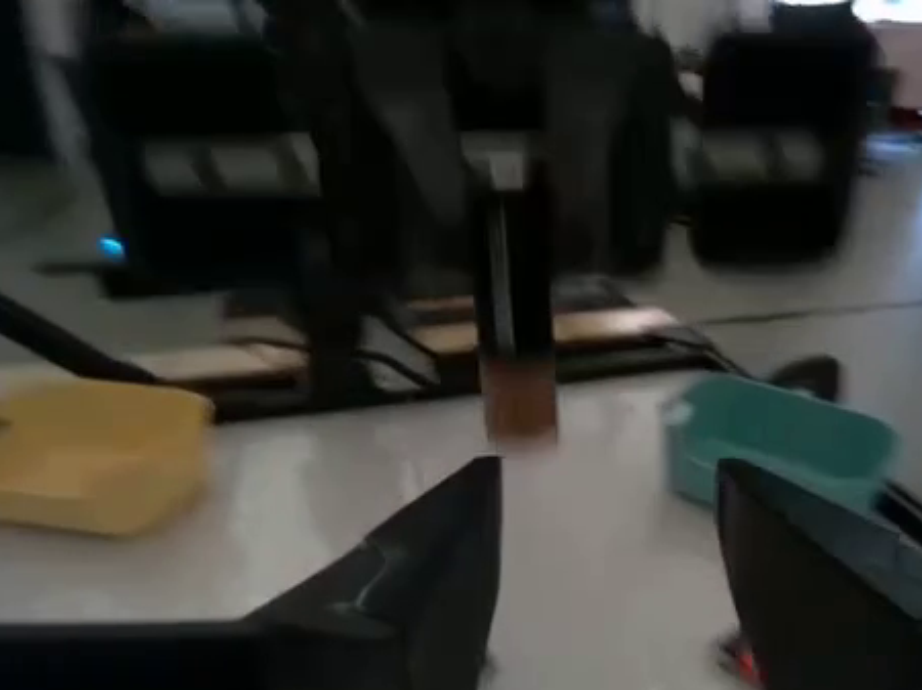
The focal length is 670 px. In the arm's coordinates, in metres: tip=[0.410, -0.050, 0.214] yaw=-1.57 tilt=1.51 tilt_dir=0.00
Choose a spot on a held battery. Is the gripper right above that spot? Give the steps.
Held battery: at (519, 349)
Where the gripper would land: below the picture
Gap right in the picture: about -0.014 m
Gap up in the picture: about 0.006 m
Picture right, in the arm's axes = (cos(yaw), sin(yaw)) = (cos(-1.57), sin(-1.57)) = (0.001, -1.000)
Picture up, in the arm's axes = (-sin(yaw), cos(yaw)) = (1.000, 0.001)
Move = gap right * picture right + gap up * picture up = -0.014 * (0.001, -1.000) + 0.006 * (1.000, 0.001) = (0.006, 0.014) m
New position = tip + move = (0.410, -0.050) + (0.006, 0.014) = (0.416, -0.036) m
Length of the move = sqrt(0.006^2 + 0.014^2) = 0.015 m
Lined up (within 0.02 m)? 0.015 < 0.02, so yes
